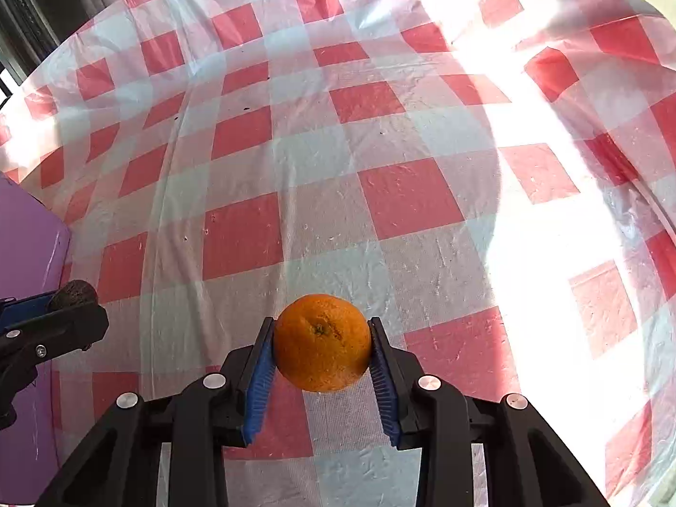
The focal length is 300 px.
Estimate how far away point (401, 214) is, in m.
0.175
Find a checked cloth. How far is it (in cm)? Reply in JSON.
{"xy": [416, 194], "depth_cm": 17.9}
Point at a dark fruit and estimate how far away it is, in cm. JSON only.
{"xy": [74, 295], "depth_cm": 9.9}
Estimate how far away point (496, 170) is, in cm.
17.8
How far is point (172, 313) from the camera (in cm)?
17.2
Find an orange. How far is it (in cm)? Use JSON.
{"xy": [321, 343], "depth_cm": 9.4}
